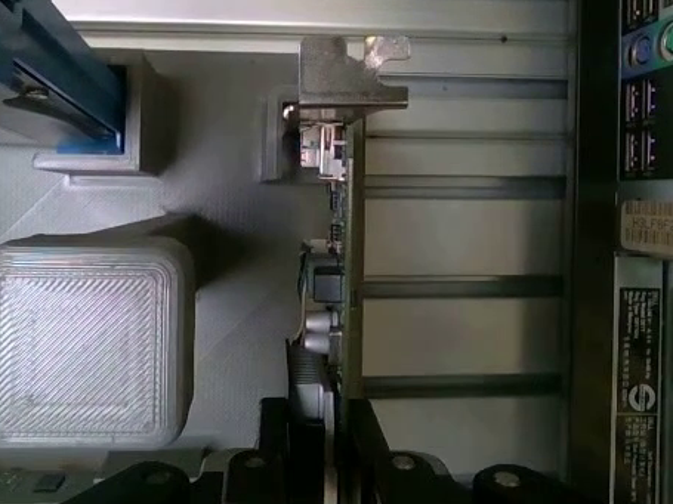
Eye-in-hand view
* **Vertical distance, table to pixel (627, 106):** 2.8cm.
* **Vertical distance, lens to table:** 22.4cm.
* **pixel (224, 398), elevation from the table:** 0.0cm.
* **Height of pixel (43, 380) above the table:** 14.4cm.
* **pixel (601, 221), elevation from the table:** 2.1cm.
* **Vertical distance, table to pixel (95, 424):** 14.4cm.
